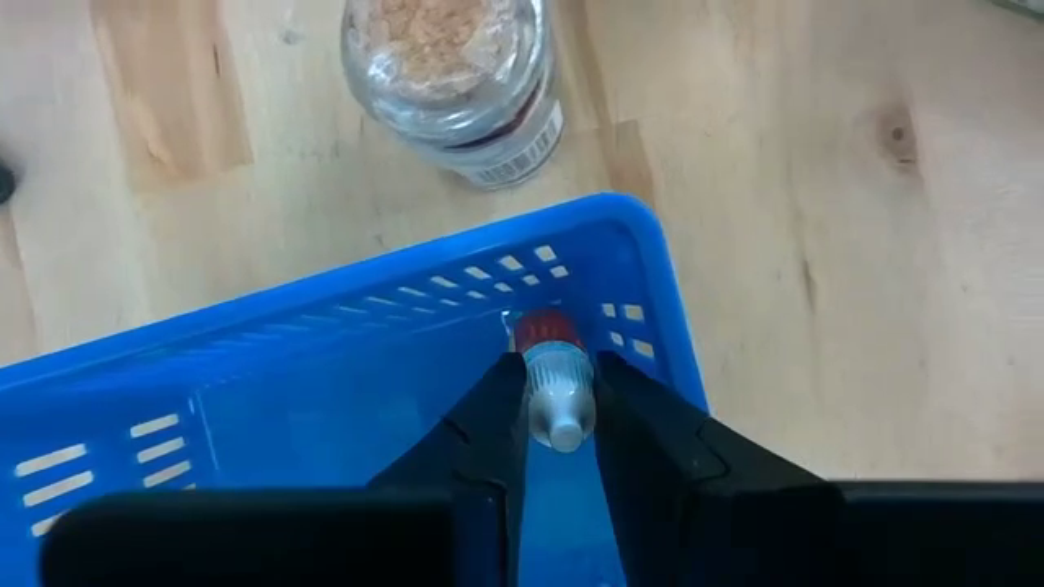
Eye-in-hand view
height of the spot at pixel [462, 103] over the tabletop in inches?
Roughly 2 inches
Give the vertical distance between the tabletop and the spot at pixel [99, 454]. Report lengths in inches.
Roughly 1 inch
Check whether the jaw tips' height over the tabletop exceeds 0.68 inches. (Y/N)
Y
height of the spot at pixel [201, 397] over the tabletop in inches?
Roughly 0 inches
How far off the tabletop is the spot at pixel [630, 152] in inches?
Roughly 0 inches
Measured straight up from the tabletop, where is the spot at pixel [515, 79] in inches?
Roughly 2 inches
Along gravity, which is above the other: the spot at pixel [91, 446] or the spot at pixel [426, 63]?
The spot at pixel [426, 63]
